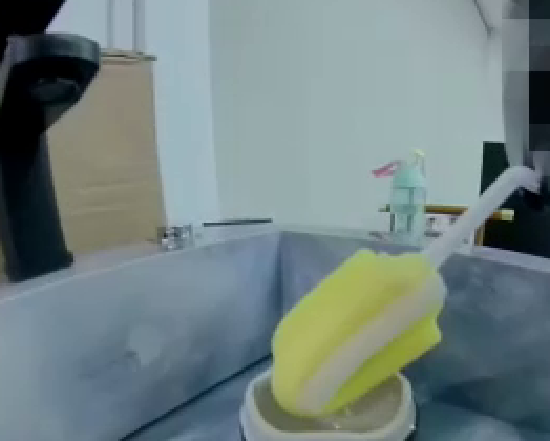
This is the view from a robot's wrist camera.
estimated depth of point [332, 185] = 156 centimetres.
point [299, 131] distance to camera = 161 centimetres.
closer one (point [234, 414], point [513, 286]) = Point [513, 286].
